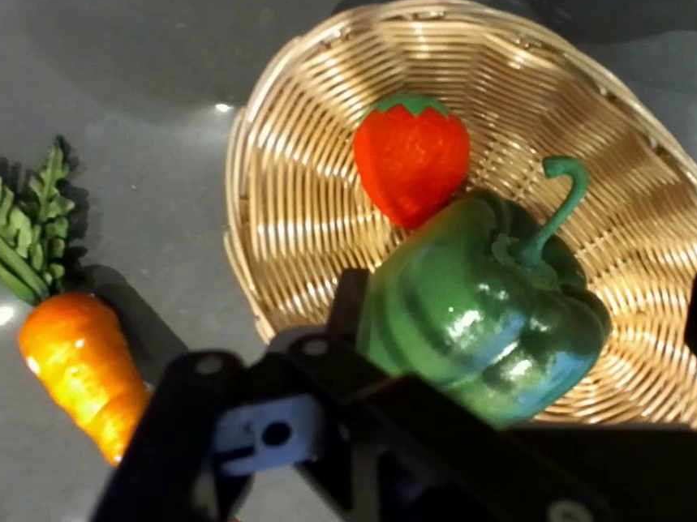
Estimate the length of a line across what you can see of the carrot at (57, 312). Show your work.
Physical size: about 13.4 cm
Edge pixels: (14, 188), (108, 460)
Size in pixels = sqrt((108 - 14)^2 + (460 - 188)^2) = 288 px
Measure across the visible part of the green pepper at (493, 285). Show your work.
Physical size: about 7.0 cm
Edge pixels: (436, 215), (574, 384)
Size in pixels = sqrt((574 - 436)^2 + (384 - 215)^2) = 218 px
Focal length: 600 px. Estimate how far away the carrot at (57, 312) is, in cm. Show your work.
Depth = focal length * physical size / size in pixels = 600 * 13.4 / 288 = 27.9 cm
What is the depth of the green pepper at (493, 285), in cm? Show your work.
Depth = focal length * physical size / size in pixels = 600 * 7.0 / 218 = 19.3 cm
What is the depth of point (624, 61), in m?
0.244
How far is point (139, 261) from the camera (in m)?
0.290
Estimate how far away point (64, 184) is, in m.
0.286
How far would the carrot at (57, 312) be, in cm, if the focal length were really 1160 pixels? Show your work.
Depth = focal length * physical size / size in pixels = 1160 * 13.4 / 288 = 54.0 cm
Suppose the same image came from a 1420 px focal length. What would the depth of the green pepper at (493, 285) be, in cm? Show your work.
Depth = focal length * physical size / size in pixels = 1420 * 7.0 / 218 = 45.6 cm
